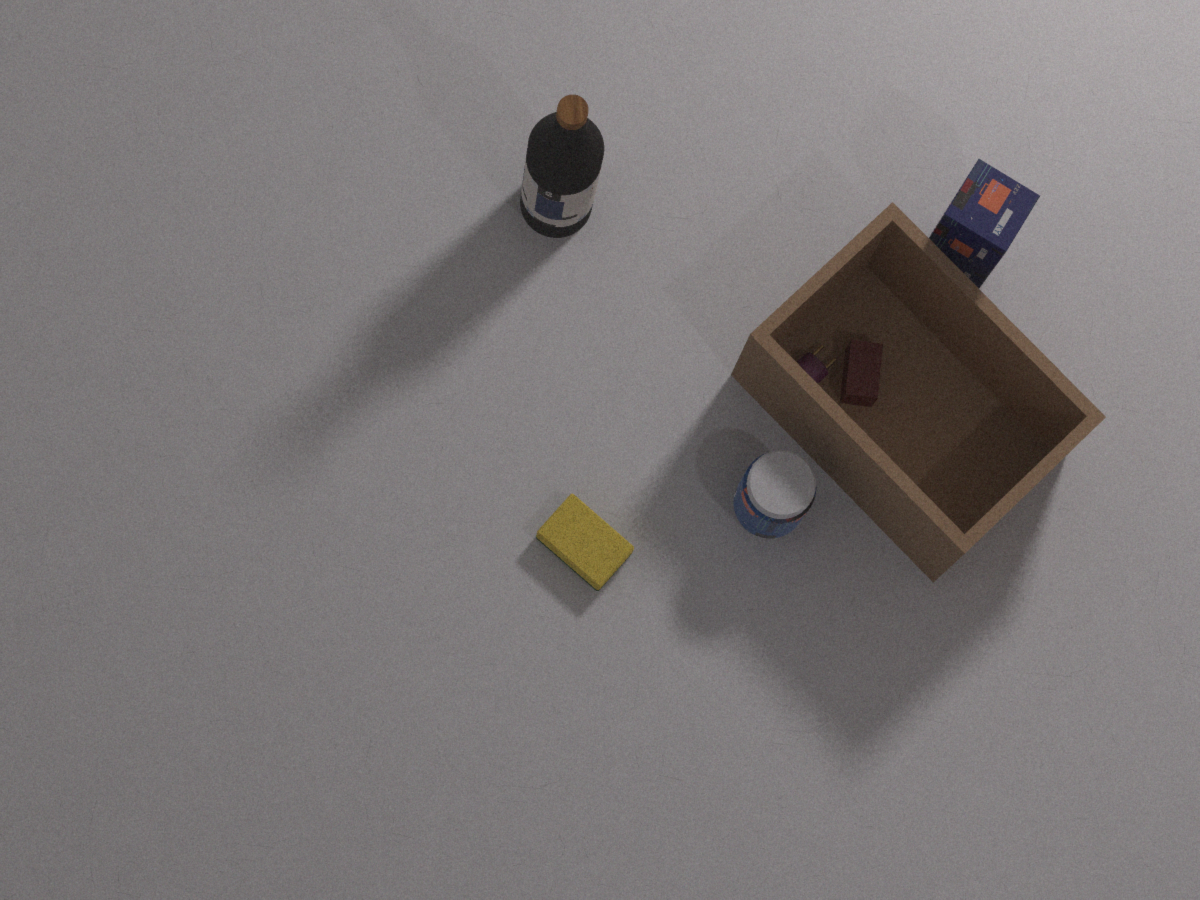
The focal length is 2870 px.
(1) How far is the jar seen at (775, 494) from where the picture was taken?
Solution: 285 centimetres
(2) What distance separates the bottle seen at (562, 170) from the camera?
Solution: 280 centimetres
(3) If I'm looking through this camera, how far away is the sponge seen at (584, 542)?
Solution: 290 centimetres
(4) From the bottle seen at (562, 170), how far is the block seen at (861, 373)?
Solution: 39 centimetres
